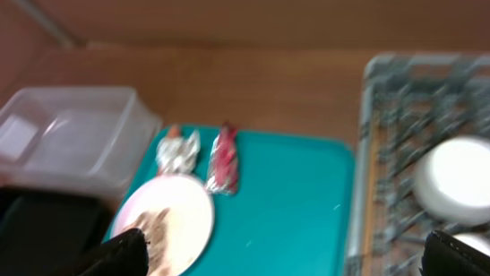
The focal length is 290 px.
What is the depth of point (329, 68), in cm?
63.0
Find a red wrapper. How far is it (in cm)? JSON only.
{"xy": [221, 184], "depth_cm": 49.9}
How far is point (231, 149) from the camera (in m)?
0.523
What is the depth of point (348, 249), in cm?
34.2
